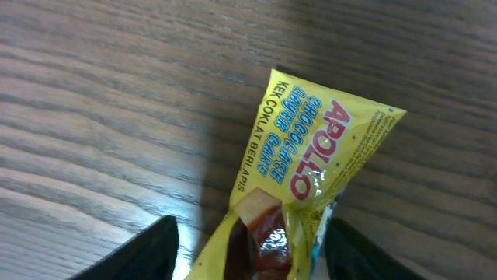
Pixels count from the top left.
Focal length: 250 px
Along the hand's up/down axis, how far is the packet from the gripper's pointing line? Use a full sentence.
According to the wrist camera, the packet sits relative to the claw's center line at 0.035 metres up.

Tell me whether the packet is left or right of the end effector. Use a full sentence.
In the photo, the packet is found to the right of the gripper.

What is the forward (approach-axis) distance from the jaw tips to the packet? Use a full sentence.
Depth-wise, along the approach, the packet lies in front of the fingers by 0.015 metres.

